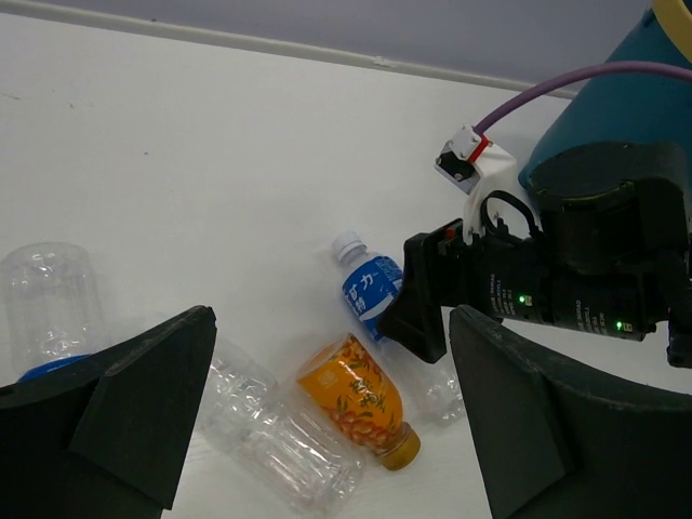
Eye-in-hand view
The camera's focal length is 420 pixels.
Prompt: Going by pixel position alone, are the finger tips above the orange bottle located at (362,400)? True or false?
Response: true

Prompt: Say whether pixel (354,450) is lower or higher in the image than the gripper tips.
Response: lower

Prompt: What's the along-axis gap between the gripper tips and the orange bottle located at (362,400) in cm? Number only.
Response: 4.8

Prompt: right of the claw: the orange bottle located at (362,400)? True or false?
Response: true

